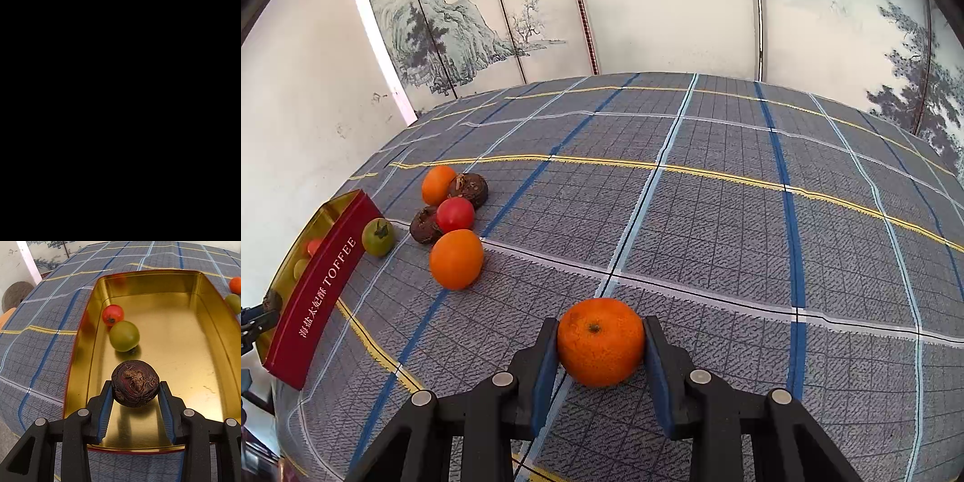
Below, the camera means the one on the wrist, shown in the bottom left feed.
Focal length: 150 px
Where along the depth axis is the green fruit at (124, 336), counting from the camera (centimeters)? 16.3 centimeters
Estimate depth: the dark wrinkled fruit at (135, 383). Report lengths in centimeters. 10.5 centimeters
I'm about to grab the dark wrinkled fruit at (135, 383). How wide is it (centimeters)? 3.7 centimeters
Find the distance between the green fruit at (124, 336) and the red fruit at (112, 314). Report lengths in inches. 1.7 inches
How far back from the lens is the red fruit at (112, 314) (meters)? 0.188 meters
